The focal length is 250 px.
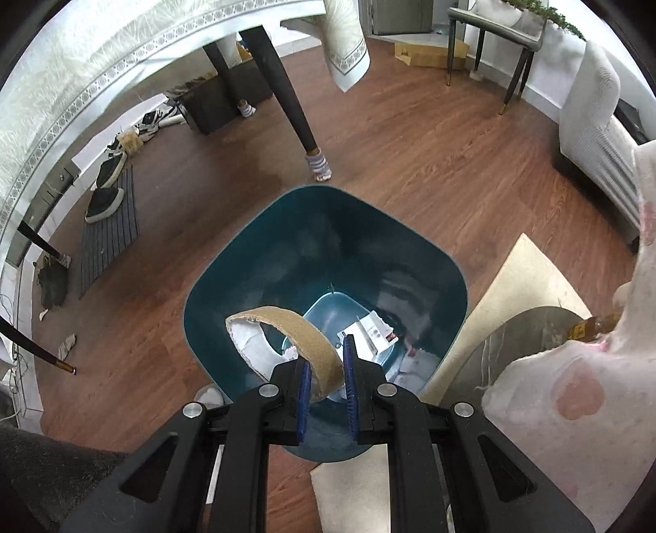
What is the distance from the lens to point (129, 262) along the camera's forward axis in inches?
24.30

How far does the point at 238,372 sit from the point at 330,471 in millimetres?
287

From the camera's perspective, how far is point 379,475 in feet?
1.140

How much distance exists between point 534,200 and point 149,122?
171.2cm

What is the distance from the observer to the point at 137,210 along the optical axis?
2.323ft

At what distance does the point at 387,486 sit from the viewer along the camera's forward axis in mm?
335

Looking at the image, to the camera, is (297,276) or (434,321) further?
(297,276)

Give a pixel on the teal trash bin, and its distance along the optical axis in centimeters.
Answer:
(205, 295), 24.4 centimeters

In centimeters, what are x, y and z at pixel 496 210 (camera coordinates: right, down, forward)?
(45.8, -17.9, 55.1)

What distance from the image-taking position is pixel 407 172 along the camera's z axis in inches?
24.57

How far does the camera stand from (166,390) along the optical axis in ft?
1.504

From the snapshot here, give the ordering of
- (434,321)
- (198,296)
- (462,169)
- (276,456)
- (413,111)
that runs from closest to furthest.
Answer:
(198,296) → (434,321) → (276,456) → (462,169) → (413,111)

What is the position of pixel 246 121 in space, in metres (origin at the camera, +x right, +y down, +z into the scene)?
(-0.316, -0.606, 0.819)

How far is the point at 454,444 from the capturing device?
0.178 ft

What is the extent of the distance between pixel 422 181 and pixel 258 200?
1.449 feet

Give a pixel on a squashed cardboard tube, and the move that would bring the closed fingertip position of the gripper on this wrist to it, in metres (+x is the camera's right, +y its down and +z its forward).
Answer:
(295, 328), offset (-0.016, -0.012, -0.014)

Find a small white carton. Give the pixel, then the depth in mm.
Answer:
(371,332), 457 mm

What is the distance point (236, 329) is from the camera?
0.419 ft

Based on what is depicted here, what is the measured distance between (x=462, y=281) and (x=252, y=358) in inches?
7.15
